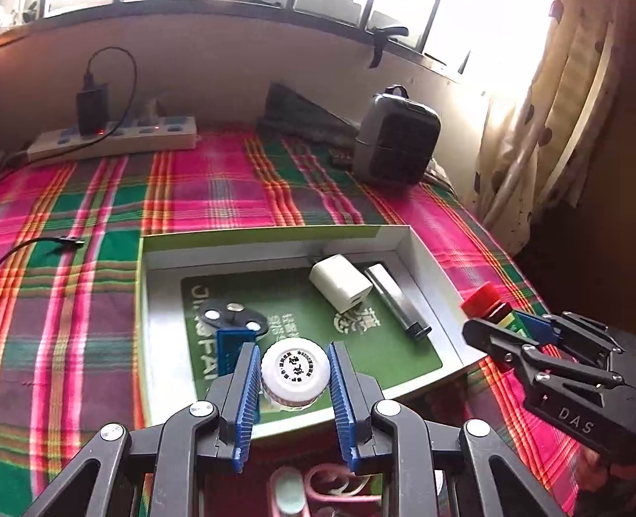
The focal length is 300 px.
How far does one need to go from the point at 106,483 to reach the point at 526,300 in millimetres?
449

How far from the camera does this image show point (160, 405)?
0.14 m

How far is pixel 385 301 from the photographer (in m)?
0.25

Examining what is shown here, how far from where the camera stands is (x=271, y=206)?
313 mm

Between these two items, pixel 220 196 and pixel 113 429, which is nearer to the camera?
pixel 113 429

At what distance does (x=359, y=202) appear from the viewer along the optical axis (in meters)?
0.37

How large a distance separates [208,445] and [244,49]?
506 mm

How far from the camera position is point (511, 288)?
34.4cm

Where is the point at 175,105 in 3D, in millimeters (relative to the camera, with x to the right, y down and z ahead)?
(-225, -253, 402)

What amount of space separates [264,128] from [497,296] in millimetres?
448

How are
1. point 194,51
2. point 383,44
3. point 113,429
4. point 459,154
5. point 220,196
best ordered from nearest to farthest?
point 113,429 → point 220,196 → point 194,51 → point 383,44 → point 459,154

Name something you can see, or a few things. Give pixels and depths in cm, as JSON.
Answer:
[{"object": "small white-capped bottle", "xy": [295, 367], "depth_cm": 10.7}, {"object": "black lighter-like stick", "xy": [396, 300], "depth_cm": 24.5}, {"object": "shallow white cardboard tray", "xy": [418, 254], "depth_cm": 28.0}, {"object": "white charger", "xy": [340, 283], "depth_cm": 22.5}]

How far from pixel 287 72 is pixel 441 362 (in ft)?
1.56

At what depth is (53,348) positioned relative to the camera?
13.5 cm

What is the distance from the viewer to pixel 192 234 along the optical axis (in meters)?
0.20

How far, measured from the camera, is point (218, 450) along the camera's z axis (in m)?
0.06

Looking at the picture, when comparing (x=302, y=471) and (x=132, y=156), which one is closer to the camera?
(x=302, y=471)

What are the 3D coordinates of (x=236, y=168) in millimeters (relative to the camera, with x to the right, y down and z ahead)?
(-101, -115, 356)
